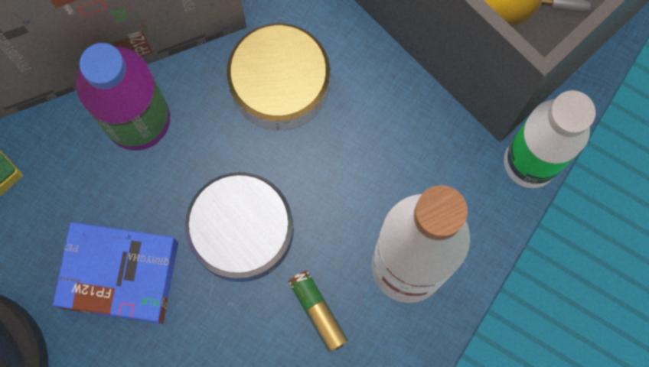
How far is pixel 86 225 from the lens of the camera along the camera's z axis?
0.775 metres

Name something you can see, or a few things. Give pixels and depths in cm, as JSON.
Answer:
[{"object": "box", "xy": [115, 273], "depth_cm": 76.6}, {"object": "bottle", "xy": [549, 139], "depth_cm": 70.0}]

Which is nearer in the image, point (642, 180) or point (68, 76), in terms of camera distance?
point (68, 76)

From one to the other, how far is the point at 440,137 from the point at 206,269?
22.3 cm

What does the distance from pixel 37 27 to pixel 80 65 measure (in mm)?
43

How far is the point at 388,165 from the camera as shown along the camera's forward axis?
2.672ft

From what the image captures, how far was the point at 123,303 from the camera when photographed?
761mm

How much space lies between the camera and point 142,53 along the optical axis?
80.7 cm

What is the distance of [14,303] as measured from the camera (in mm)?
765

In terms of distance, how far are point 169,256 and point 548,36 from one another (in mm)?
369

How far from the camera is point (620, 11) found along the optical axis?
2.328ft

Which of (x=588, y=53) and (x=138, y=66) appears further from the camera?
(x=588, y=53)

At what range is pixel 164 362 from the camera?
0.778m

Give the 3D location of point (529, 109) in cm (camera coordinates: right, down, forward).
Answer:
(16.5, -5.9, 78.4)

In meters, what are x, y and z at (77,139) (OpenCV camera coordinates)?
(-0.207, -0.037, 0.819)

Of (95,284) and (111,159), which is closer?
(95,284)

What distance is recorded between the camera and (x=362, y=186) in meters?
0.811

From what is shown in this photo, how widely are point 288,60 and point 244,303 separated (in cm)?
20.1
